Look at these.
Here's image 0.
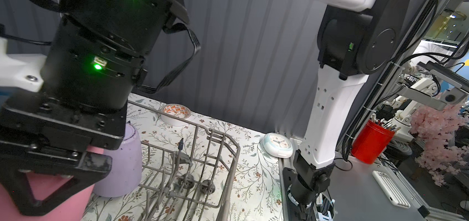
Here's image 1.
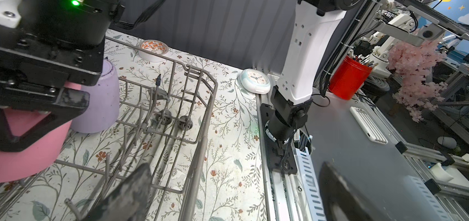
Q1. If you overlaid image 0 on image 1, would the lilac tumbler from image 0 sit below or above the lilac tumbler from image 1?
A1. below

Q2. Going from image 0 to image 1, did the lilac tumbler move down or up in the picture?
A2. up

